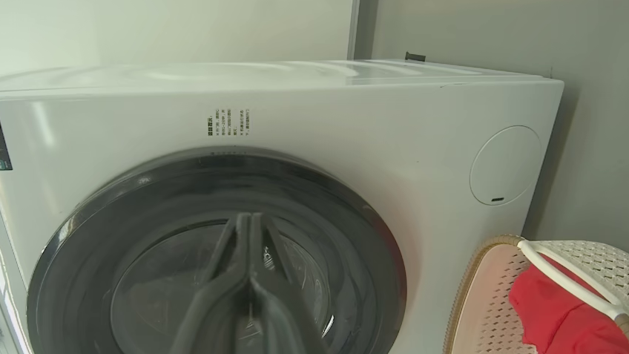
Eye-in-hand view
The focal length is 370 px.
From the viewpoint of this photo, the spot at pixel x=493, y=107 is 50.3 cm away.
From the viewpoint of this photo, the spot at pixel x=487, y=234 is 55.7 cm away.
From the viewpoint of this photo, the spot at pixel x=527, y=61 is 61.8 cm away.
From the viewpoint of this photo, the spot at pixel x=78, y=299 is 41.0 cm away.
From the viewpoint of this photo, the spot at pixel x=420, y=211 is 51.8 cm away.
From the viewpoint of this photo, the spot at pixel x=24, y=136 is 35.9 cm away.
